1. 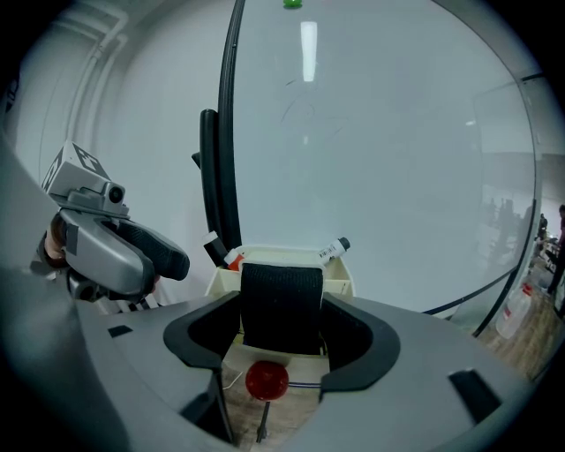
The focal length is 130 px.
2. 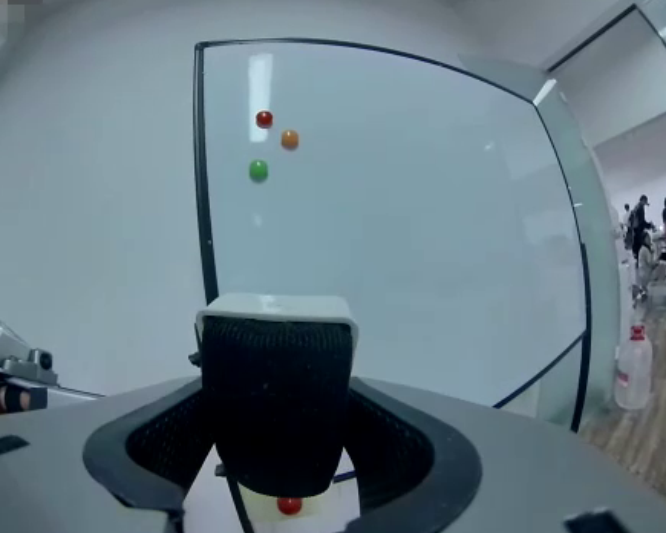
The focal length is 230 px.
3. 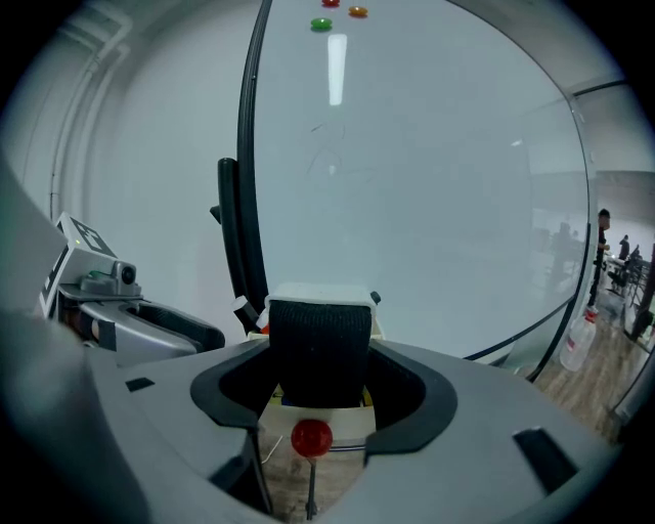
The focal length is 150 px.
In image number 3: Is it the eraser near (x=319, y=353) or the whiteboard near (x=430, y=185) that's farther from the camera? whiteboard
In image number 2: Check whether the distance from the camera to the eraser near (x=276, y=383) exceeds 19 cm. Nope
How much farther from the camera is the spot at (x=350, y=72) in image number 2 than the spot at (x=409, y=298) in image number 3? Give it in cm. 25.2
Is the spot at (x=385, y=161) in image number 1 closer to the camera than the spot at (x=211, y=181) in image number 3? Yep
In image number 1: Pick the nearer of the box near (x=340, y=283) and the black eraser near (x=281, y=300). black eraser
